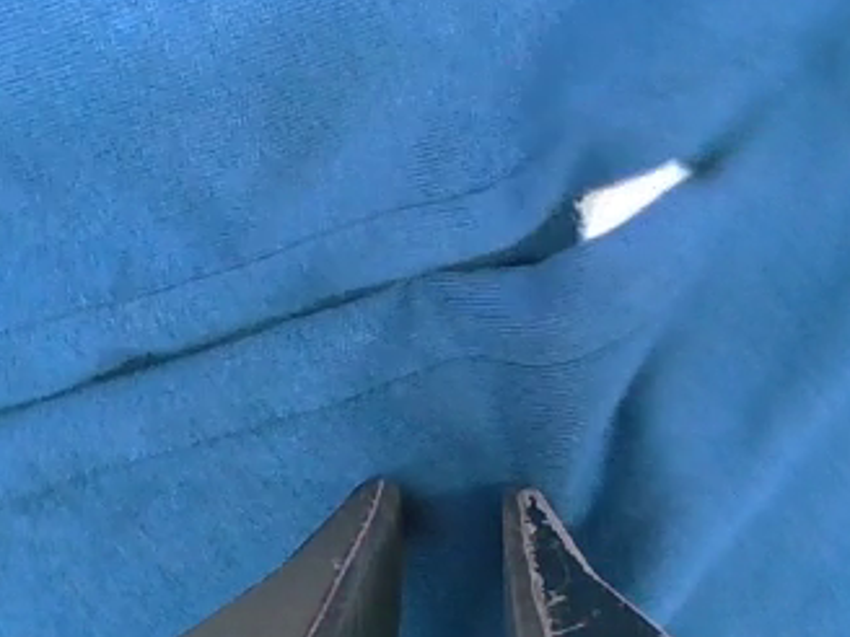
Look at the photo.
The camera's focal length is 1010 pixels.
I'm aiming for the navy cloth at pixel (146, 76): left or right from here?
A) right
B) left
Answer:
B
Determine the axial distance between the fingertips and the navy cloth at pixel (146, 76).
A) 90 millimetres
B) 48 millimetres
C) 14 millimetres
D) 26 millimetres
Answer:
D
